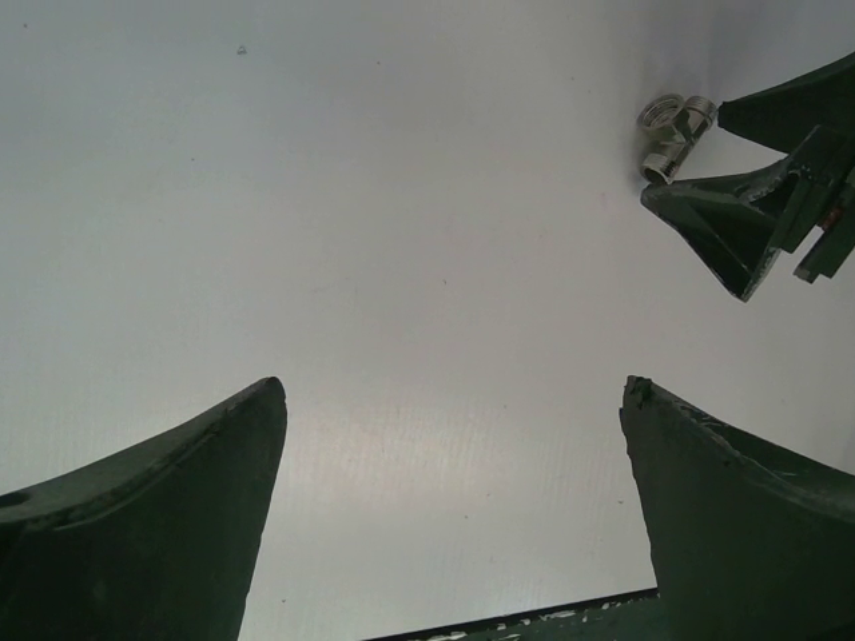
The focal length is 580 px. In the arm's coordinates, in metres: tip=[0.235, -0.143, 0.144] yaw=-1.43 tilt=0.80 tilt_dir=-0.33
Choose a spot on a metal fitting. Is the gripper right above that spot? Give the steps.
Metal fitting: at (675, 120)
Spot straight below the gripper: (334, 312)
Offset right in the picture ≈ 0.190 m
Offset up in the picture ≈ 0.096 m
Picture right, in the arm's axes = (cos(yaw), sin(yaw)) = (cos(-1.43), sin(-1.43)) = (0.140, -0.990)
Picture up, in the arm's axes = (-sin(yaw), cos(yaw)) = (0.990, 0.140)
Move = offset right × picture right + offset up × picture up = 0.190 × (0.140, -0.990) + 0.096 × (0.990, 0.140) = (0.122, -0.175) m
Goal = tip + move = (0.235, -0.143) + (0.122, -0.175) = (0.357, -0.318) m
Distance to move = √(0.122² + (-0.175)²) = 0.213 m
Lined up (within 0.02 m)? 0.213 ≥ 0.02, so no
